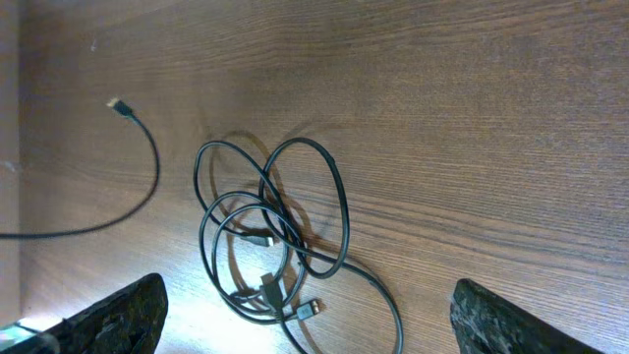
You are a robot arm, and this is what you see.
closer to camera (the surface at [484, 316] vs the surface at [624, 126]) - the surface at [484, 316]
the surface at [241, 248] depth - 39 centimeters
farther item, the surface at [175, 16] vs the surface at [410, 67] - the surface at [175, 16]
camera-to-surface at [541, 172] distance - 23 centimeters
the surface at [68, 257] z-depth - 66 centimeters
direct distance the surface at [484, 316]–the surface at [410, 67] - 24 centimeters
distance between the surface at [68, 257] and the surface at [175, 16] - 54 centimeters
